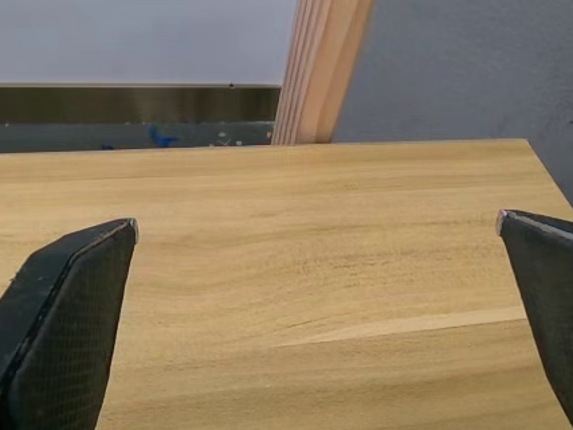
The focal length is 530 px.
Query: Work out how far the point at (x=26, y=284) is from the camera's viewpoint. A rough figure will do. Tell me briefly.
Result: Along the camera's viewing axis, the point at (x=26, y=284) is 7 centimeters out.
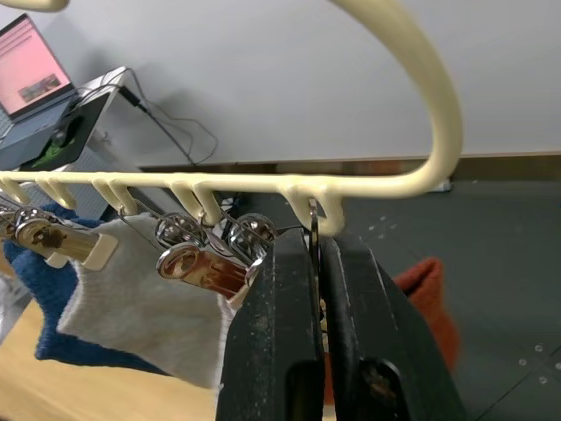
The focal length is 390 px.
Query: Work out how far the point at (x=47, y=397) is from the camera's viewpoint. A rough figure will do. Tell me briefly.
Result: Along the camera's viewing axis, the point at (x=47, y=397) is 43 centimeters out.
